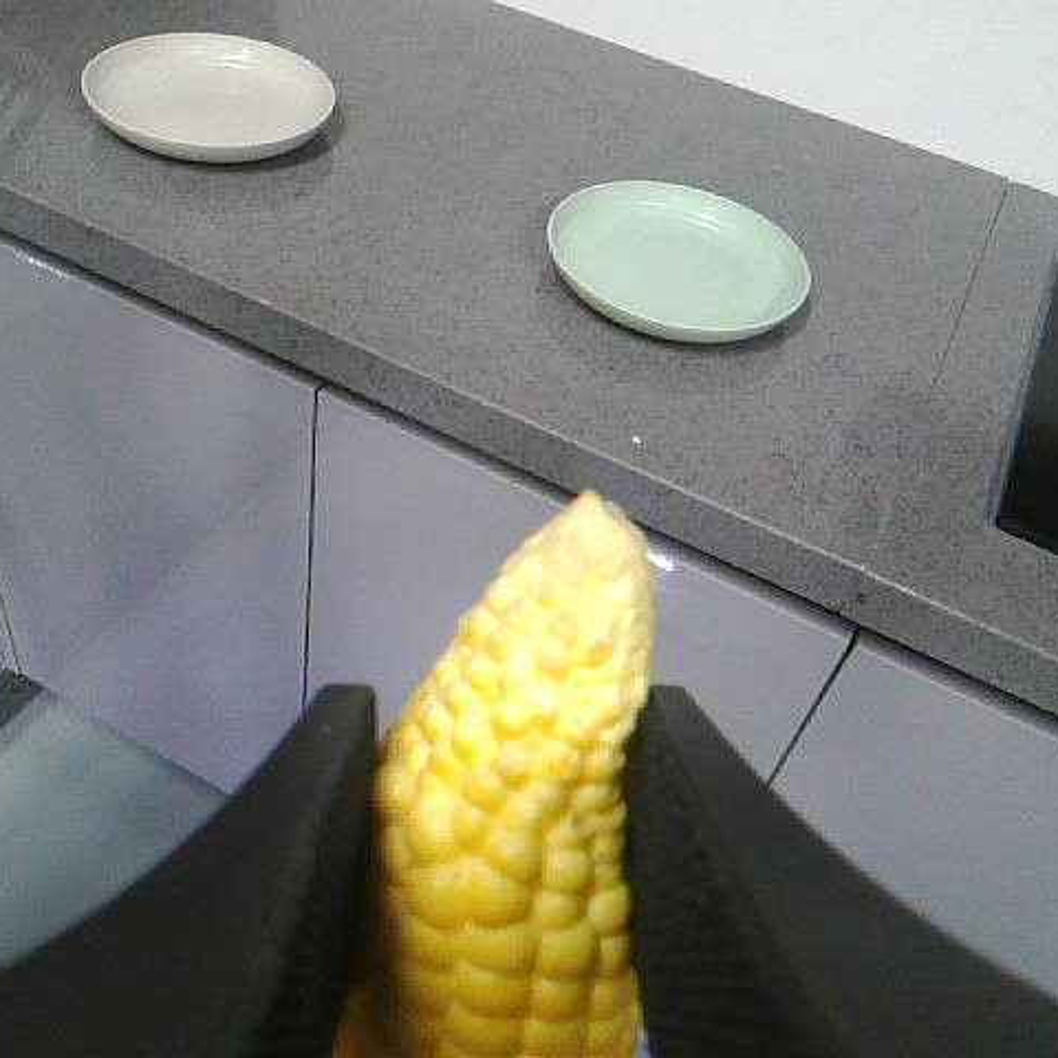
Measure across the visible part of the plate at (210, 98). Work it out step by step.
True size ≈ 19.4 cm
Opposite edges: (84, 98), (333, 98)
Apparent size = 333 - 84 = 249 px
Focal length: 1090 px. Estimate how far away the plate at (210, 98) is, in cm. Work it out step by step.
Distance = focal length · true size / apparent size = 1090 · 19.4 / 249 = 84.9 cm
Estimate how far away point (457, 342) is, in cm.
73.8
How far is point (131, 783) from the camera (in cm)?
142.7
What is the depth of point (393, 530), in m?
0.834
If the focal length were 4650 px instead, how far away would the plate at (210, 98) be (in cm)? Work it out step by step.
Distance = focal length · true size / apparent size = 4650 · 19.4 / 249 = 362.3 cm
